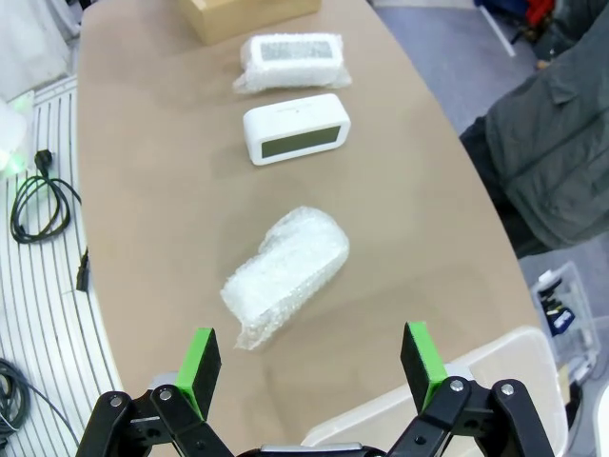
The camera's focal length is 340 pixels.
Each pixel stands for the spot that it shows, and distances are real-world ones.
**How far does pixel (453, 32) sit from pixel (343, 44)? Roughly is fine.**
Around 1942 mm.

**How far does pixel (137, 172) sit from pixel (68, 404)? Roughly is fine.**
Around 430 mm.

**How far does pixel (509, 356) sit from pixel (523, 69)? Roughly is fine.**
Around 2418 mm.

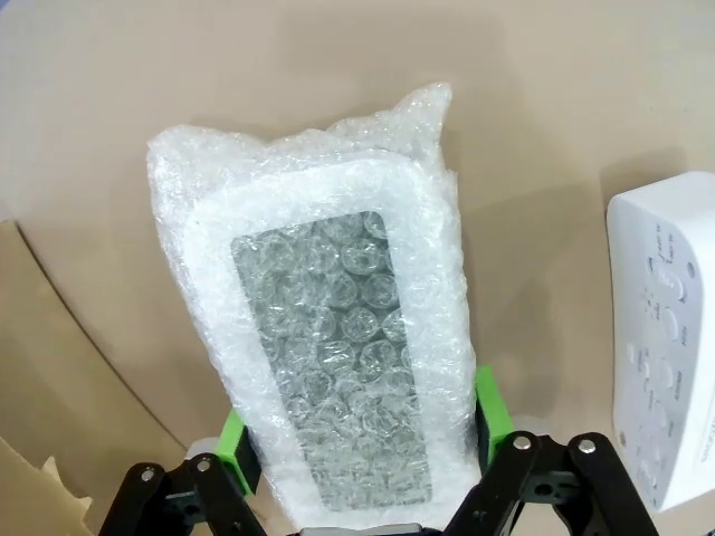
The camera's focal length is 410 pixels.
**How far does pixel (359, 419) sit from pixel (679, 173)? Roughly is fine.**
Around 164 mm.

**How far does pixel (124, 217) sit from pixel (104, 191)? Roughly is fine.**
Around 16 mm.

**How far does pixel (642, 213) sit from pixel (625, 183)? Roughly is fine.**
Around 35 mm.

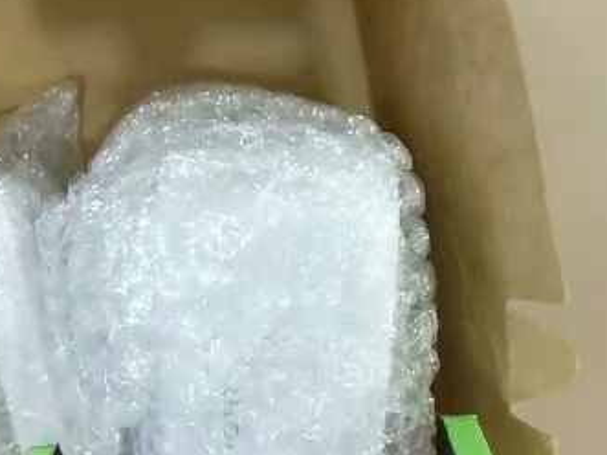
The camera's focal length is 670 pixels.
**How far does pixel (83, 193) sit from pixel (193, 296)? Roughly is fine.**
Around 28 mm.

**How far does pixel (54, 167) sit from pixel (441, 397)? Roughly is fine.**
Around 120 mm.

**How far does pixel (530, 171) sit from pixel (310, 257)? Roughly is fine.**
Around 46 mm.

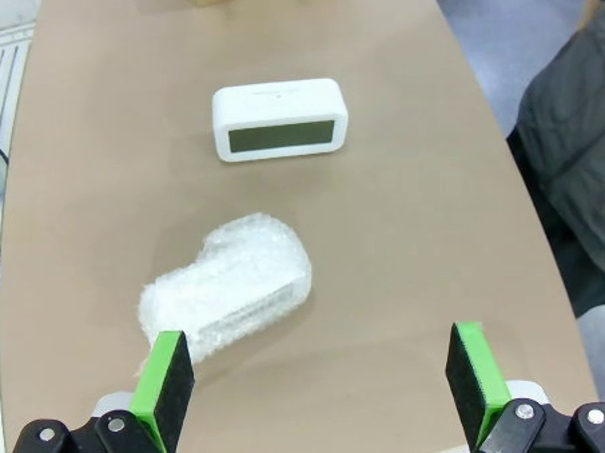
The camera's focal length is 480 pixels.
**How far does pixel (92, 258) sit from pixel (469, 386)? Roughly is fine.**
Around 437 mm.

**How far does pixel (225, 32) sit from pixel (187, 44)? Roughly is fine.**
Around 53 mm.

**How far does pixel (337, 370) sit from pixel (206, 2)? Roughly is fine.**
Around 508 mm.

